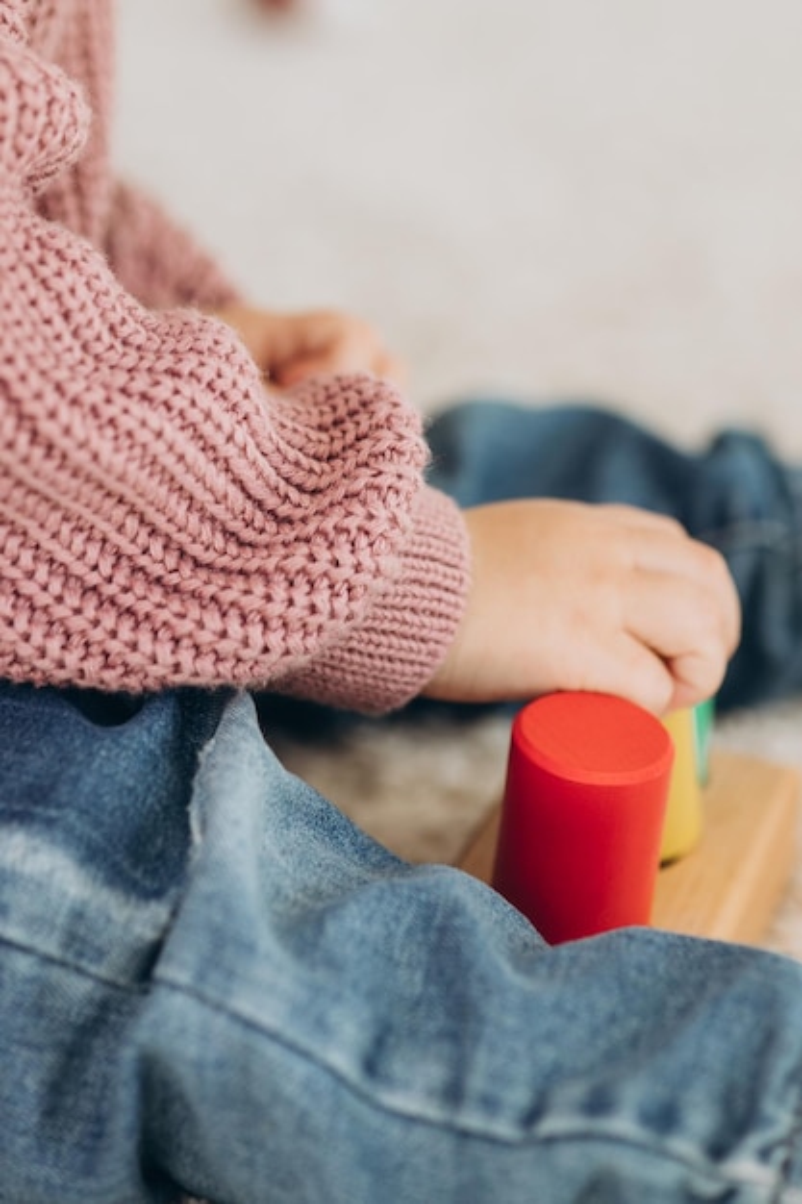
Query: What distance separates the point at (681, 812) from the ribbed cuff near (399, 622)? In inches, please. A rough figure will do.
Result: 4 inches
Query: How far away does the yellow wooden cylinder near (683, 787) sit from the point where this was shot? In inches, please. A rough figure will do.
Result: 22 inches
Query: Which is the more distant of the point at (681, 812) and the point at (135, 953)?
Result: the point at (681, 812)
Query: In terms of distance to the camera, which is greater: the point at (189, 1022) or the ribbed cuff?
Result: the ribbed cuff
